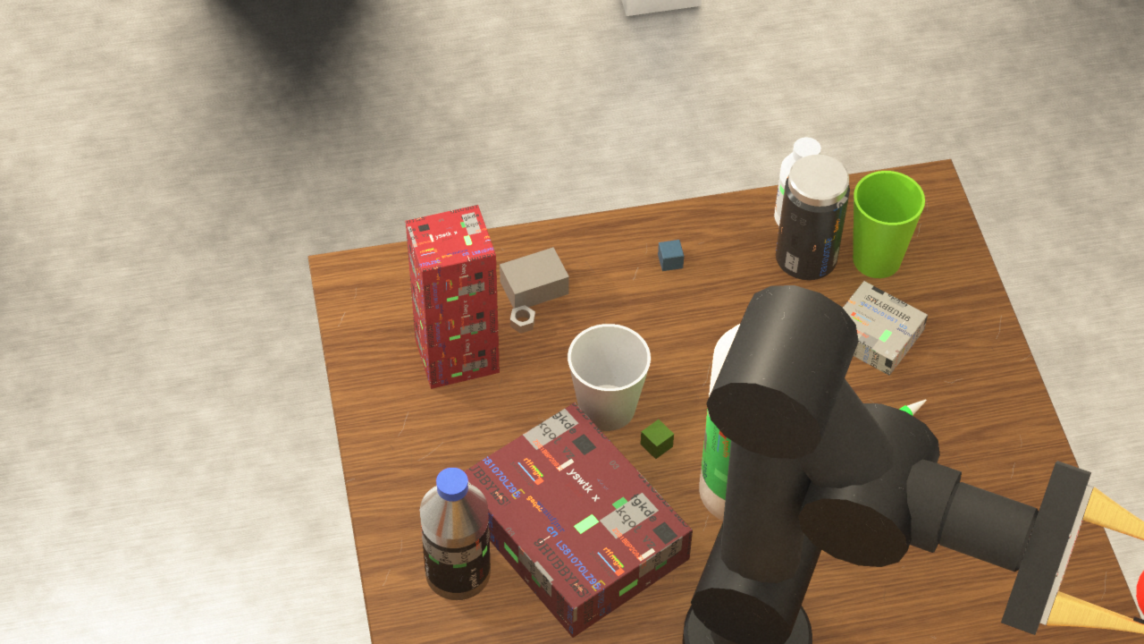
### What's the range from the camera to the box @ (454, 295)? Report lengths in meters. Round it. Return JSON.
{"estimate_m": 2.2}

### The point at (199, 436) vs the cup @ (884, 221), which is nearer the lens? Return JSON.
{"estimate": "cup @ (884, 221)"}

### Could you estimate how far the bottle @ (455, 537) is from the camera? Report lengths in meters. Round it. Return JSON.
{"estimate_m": 2.0}

### How far away does the jar @ (812, 216) sit from the point where this was shot? Report lengths in meters. Round it. Return JSON.
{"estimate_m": 2.3}

### Who is nearer to the camera, the point at (63, 588) or the point at (518, 258)? Return JSON.
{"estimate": "point at (518, 258)"}

### Where along the depth axis is the point at (1059, 556), counting from the camera? Report lengths in meters. Round it. Return JSON.
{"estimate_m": 1.8}

